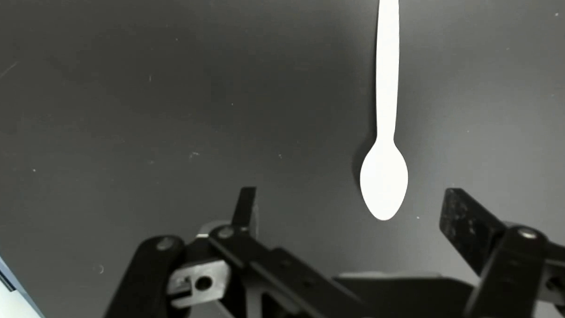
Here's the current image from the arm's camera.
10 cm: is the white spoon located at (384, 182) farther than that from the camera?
yep
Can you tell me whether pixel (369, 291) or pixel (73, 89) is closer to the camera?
Depth-wise, of pixel (369, 291) and pixel (73, 89), the nearer is pixel (369, 291).
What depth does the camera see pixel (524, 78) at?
Seen from the camera, pixel (524, 78) lies at a depth of 21.1 cm.
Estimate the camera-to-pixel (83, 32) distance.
Pixel (83, 32) appears at a camera distance of 22.7 cm.
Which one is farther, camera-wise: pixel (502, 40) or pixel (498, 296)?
When pixel (502, 40) and pixel (498, 296) are compared by camera distance, the farther is pixel (502, 40).
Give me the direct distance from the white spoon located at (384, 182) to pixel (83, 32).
The 3D distance between the white spoon located at (384, 182) and pixel (83, 32) comes to 22.4 cm.
